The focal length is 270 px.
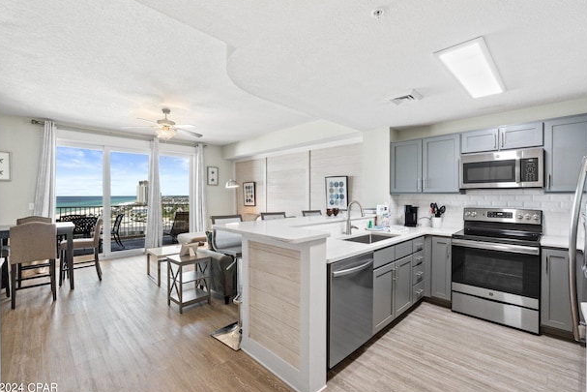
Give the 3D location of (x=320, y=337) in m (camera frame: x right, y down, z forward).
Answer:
(0.19, 0.97, 1.81)

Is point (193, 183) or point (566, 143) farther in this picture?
point (193, 183)

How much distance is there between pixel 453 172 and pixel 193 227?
19.5 feet

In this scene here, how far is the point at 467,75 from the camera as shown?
7.83 ft

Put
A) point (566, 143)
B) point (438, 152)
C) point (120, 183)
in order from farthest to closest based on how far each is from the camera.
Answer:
point (120, 183) > point (438, 152) > point (566, 143)

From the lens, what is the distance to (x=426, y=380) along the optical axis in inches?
75.5

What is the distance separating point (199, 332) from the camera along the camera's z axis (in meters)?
2.62

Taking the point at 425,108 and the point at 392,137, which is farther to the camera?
the point at 392,137

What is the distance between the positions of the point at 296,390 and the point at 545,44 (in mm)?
2985

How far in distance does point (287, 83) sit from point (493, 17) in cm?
158

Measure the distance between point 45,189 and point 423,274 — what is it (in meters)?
6.47

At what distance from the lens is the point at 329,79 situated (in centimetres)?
249

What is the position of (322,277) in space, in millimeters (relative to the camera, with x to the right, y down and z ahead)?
(202, 558, 1819)

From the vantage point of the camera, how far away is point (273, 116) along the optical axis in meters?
4.82

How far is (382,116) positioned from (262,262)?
2.64 meters

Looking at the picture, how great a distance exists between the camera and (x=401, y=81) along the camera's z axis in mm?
2518

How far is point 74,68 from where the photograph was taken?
292 cm

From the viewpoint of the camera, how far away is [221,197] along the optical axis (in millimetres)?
7631

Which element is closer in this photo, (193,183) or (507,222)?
(507,222)

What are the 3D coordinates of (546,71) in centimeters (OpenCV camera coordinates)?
(218, -107, 227)

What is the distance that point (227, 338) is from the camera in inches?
97.3

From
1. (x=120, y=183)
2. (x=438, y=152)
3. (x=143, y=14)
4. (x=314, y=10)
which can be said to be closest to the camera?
(x=314, y=10)

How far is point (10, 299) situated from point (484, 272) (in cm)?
568
